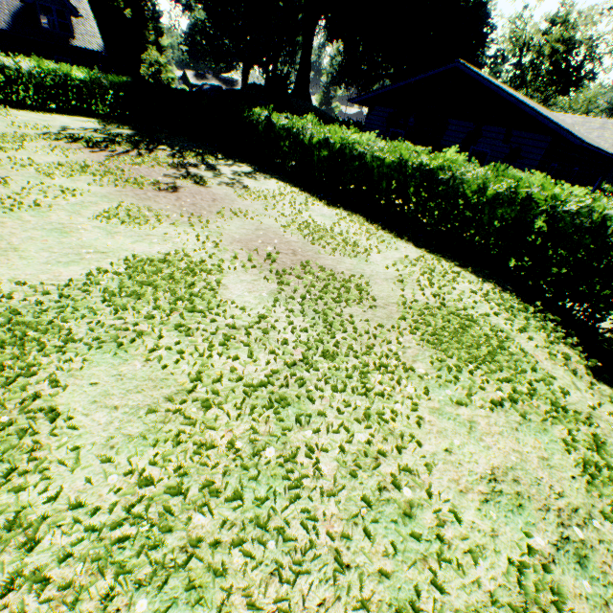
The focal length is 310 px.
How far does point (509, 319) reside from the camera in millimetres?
6324

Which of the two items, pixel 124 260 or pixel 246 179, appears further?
pixel 246 179

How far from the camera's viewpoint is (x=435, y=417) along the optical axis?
12.3 feet

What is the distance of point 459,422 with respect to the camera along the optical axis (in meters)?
3.78

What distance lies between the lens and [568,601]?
2.68 m

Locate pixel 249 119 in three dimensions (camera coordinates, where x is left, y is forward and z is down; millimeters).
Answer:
(2995, 16109, -9842)

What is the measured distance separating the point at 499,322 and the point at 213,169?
11865 mm

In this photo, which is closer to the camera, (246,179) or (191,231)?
(191,231)

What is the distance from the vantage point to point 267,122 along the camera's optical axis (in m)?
14.7

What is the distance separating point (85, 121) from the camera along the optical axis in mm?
17125

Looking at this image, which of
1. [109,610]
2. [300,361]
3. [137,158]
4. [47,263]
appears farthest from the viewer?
[137,158]

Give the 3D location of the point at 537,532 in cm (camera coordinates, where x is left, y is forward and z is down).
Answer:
(-224, 297, 219)

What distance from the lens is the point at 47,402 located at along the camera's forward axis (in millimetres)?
3164

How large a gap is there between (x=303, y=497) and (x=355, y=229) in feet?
25.6

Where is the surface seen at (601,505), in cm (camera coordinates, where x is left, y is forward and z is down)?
(-344, 358, 232)

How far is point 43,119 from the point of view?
606 inches

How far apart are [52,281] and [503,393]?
7.02 metres

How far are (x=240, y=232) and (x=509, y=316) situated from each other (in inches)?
248

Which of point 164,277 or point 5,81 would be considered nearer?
point 164,277

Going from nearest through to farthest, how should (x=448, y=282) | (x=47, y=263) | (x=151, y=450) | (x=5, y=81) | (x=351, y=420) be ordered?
(x=151, y=450)
(x=351, y=420)
(x=47, y=263)
(x=448, y=282)
(x=5, y=81)

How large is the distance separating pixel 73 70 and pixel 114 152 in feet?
35.1

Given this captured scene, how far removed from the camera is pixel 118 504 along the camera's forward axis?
249 cm

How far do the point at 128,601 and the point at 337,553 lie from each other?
1.43 metres
